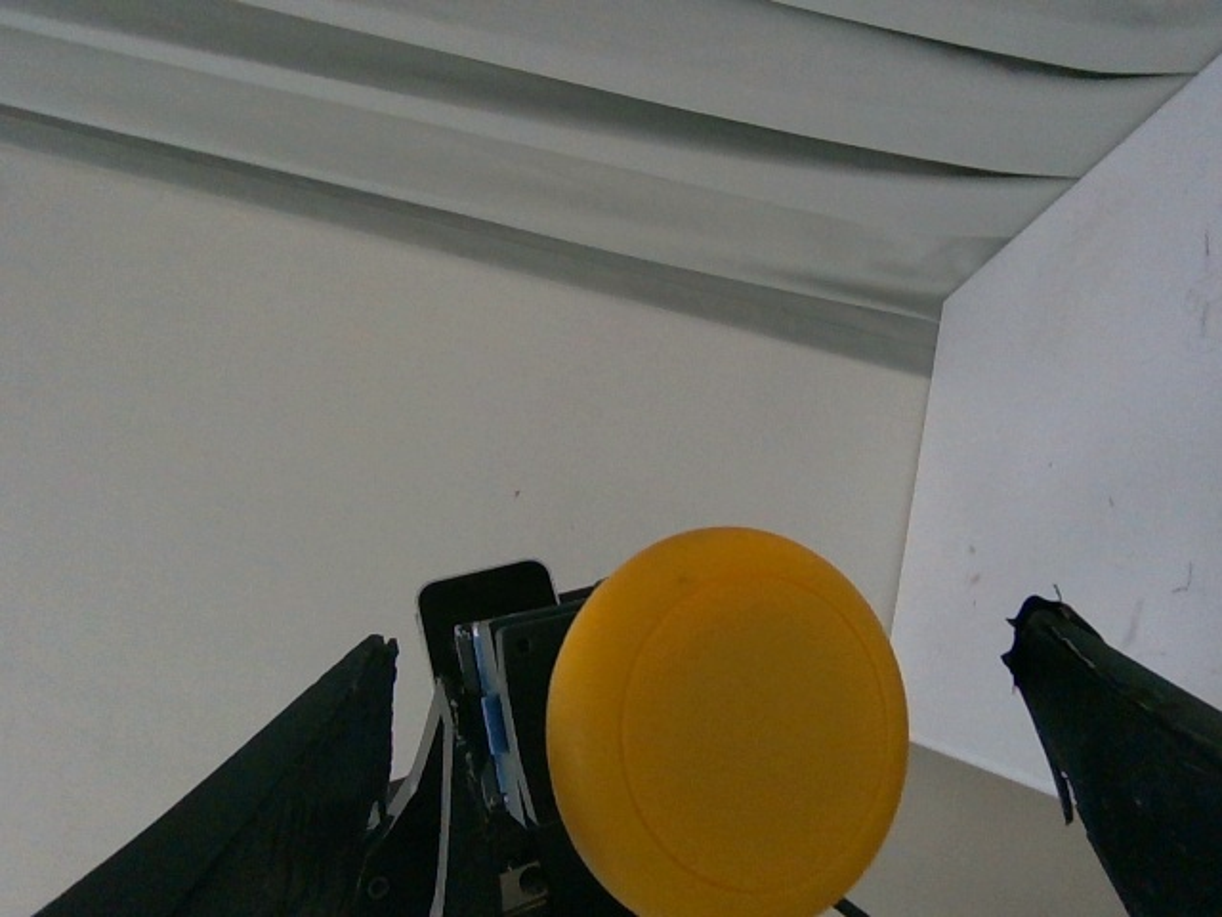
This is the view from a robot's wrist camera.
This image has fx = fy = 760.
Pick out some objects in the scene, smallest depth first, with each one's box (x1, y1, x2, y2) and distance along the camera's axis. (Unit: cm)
1. yellow round lid: [548, 527, 907, 917]; 7.1 cm
2. gray curtain: [0, 0, 1222, 352]; 61.1 cm

